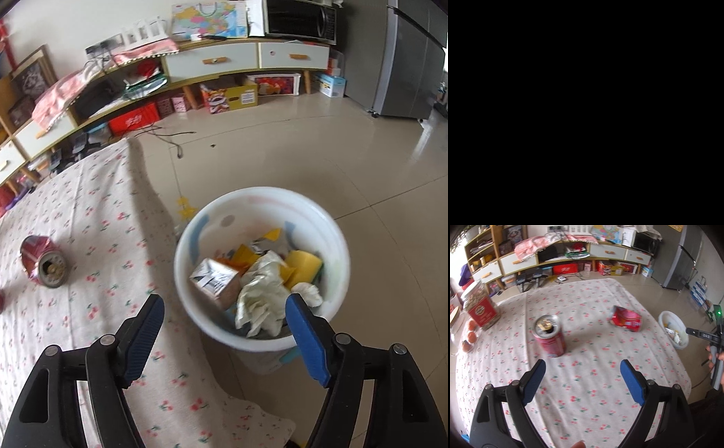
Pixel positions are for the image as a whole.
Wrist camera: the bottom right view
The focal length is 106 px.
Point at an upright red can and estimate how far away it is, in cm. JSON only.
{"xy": [550, 336], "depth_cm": 15.5}
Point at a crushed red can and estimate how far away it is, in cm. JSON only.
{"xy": [626, 321], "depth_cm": 24.7}
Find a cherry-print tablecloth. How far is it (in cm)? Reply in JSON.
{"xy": [587, 393], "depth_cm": 18.1}
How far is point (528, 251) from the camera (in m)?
0.653
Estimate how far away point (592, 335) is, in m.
0.255
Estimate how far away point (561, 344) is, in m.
0.190
